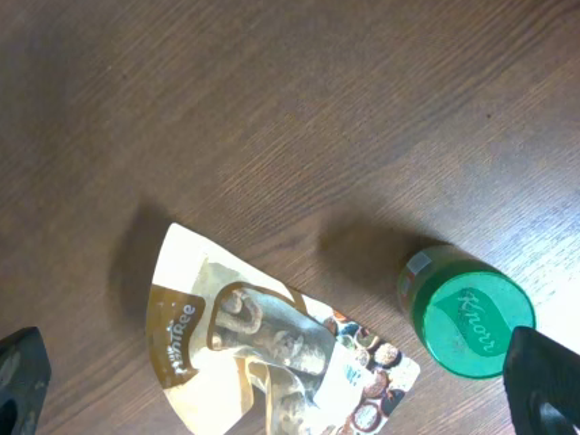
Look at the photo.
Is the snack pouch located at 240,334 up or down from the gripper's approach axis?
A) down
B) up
A) down
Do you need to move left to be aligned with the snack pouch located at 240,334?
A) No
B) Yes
B) Yes
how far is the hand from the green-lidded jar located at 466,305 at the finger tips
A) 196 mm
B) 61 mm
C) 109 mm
A) 196 mm
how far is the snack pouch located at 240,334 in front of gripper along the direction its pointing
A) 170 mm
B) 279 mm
A) 170 mm
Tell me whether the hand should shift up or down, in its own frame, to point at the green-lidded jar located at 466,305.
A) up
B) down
B) down
